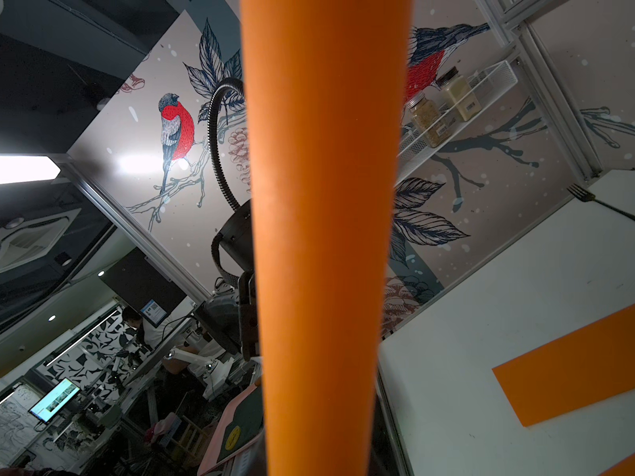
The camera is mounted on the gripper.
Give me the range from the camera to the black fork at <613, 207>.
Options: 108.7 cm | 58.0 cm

58.0 cm

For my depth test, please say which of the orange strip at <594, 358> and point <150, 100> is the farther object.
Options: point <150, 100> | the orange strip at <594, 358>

point <150, 100>

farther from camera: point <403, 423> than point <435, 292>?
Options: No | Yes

No

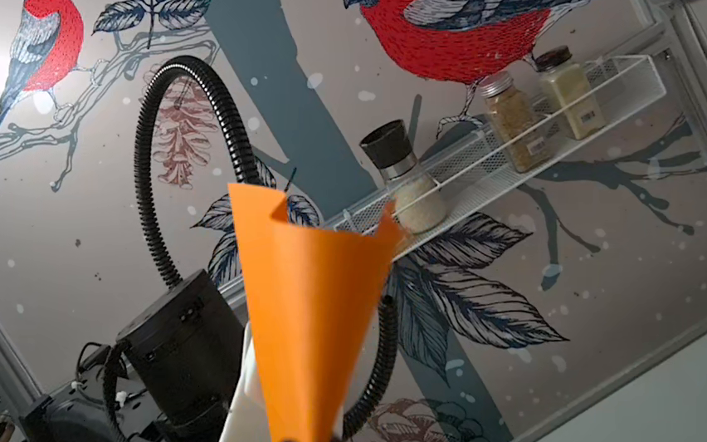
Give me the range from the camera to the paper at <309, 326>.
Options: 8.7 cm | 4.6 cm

8.7 cm

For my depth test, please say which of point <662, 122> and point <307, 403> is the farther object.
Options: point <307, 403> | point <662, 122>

point <662, 122>

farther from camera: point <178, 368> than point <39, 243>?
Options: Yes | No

No

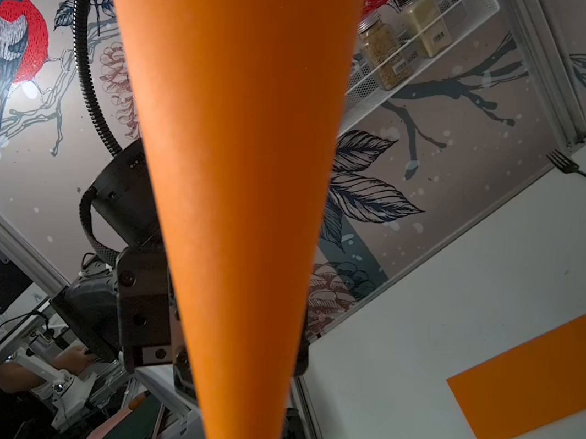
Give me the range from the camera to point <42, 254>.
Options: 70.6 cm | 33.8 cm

70.6 cm

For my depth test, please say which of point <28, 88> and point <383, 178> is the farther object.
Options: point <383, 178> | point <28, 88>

point <383, 178>

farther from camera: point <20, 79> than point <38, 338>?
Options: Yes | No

No

